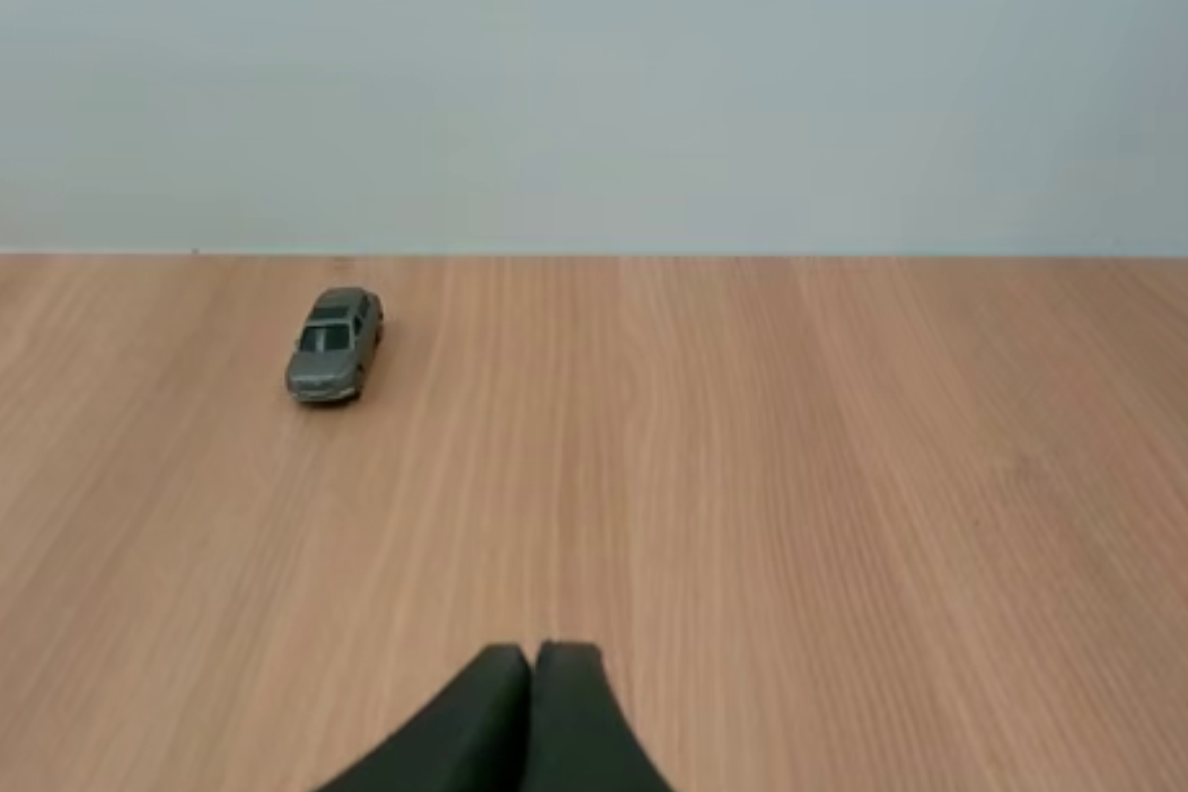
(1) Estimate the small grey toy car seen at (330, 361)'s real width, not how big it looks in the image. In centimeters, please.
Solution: Around 2.8 cm, I'd say.
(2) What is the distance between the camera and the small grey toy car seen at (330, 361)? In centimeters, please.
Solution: Looks like 37.2 cm.
